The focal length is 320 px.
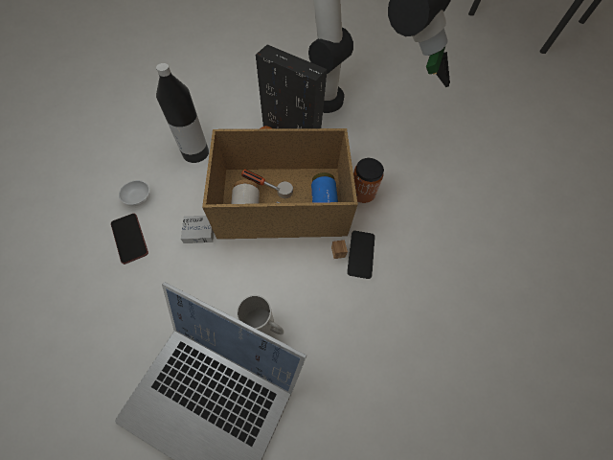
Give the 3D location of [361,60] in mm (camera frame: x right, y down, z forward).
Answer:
(232, -711, 1344)

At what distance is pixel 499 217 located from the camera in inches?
39.08

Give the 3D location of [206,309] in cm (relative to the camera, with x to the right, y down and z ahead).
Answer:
(-19.8, 15.6, 63.2)

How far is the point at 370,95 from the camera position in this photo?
124.2 cm

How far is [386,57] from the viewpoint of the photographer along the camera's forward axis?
135.9 centimetres

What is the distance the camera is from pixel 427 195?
102.3 centimetres

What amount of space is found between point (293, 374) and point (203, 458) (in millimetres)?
261

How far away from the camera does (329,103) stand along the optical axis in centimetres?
116.2

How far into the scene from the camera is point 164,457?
26.48 inches

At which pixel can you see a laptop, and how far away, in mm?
(212, 386), 728 mm

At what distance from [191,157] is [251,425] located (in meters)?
0.78

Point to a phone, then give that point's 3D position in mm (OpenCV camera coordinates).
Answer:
(128, 239), at (-502, 26, 902)

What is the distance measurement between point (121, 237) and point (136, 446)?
20.46 inches

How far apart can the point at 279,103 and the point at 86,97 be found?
0.76 metres

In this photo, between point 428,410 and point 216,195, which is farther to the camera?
point 216,195

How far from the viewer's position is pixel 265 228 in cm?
87.8

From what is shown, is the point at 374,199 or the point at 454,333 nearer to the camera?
the point at 454,333

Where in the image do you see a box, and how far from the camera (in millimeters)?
(289, 90), 918 millimeters

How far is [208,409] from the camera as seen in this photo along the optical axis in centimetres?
70.7

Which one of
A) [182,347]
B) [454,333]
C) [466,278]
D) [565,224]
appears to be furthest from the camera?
[565,224]
